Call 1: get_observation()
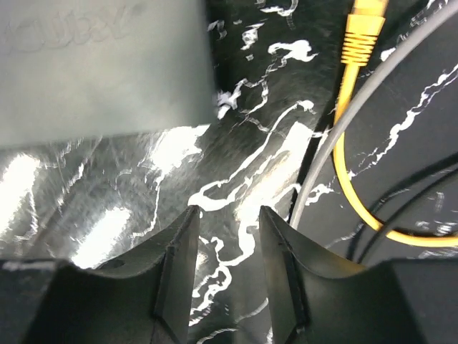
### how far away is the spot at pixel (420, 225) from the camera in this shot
199 mm

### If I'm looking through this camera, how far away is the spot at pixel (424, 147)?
171 mm

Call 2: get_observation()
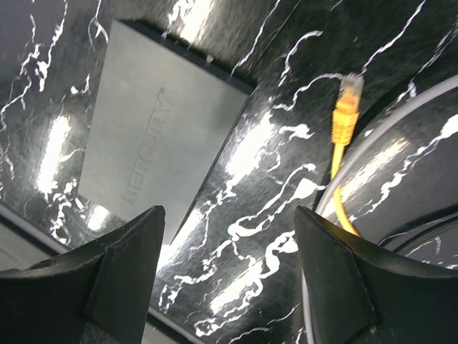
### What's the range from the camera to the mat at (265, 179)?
230 mm

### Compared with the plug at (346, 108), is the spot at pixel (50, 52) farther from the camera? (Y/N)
Y

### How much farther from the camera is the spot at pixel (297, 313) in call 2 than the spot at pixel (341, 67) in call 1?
144 mm

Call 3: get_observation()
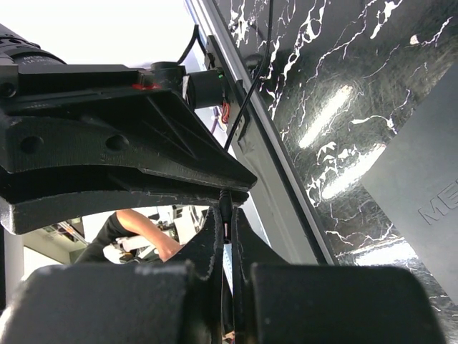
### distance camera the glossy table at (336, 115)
265 mm

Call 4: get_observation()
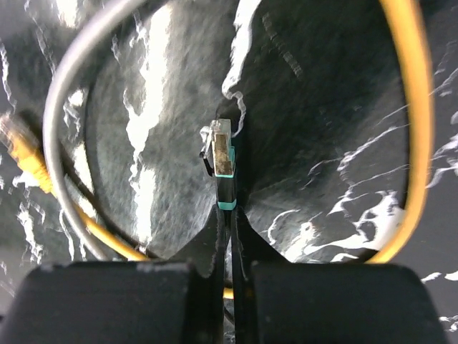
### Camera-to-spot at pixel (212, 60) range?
106 mm

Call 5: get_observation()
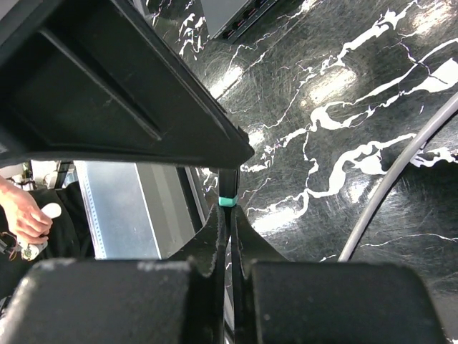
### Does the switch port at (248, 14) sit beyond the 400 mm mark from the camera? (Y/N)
N

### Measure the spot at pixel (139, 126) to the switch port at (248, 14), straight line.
183 mm

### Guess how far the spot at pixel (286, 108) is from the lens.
232 mm

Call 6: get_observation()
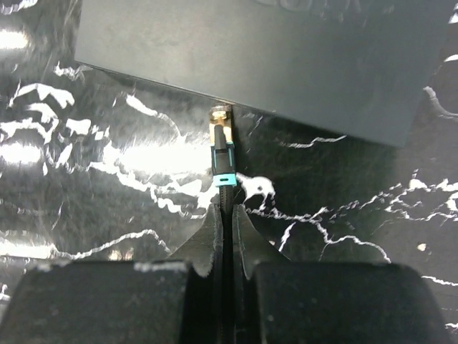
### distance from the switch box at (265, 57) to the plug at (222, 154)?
49 mm

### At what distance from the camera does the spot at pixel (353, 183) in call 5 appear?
197 mm

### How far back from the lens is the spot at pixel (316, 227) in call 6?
161 mm

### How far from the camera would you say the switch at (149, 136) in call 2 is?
208 mm

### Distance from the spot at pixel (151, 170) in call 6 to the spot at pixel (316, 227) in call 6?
101 mm

